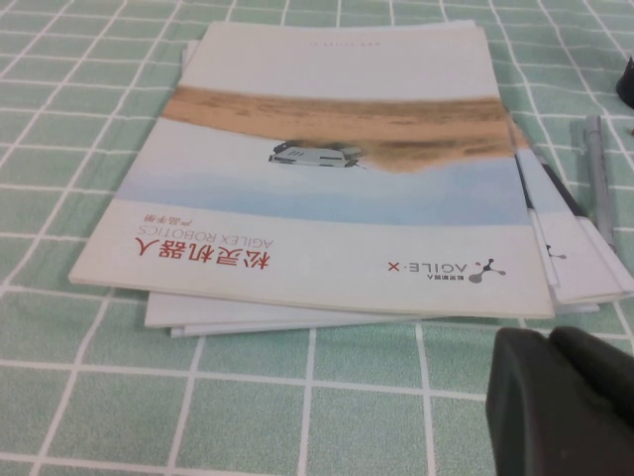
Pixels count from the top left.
Looking at this photo, what's the depth of the brochures at (327, 178)?
(A) 20.3 cm
(B) 36.1 cm
B
How far back from the lens is the spot at (132, 183)?
(A) 157.9 cm
(B) 330.1 cm
(C) 75.6 cm
(D) 36.2 cm
D
farther from camera: the spot at (339, 40) than the spot at (354, 210)?
(A) No
(B) Yes
B
From where this photo was taken, how far away is the spot at (249, 235)?
(A) 21.8 cm
(B) 9.8 cm
(C) 32.4 cm
(D) 14.6 cm
C
is the spot at (1, 198) closer than 30 cm to the camera
(A) No
(B) Yes
A
I want to know how far the spot at (334, 215) is from the camera.
(A) 33.5 cm
(B) 63.3 cm
(C) 119.3 cm
A
depth from camera for the spot at (508, 131)
(A) 277.3 cm
(B) 144.2 cm
(C) 39.0 cm
(D) 75.0 cm
C
What distance separates the brochures at (327, 178) from the spot at (508, 131)?
(A) 2.4 cm
(B) 12.5 cm
(C) 4.1 cm
(D) 7.2 cm
B
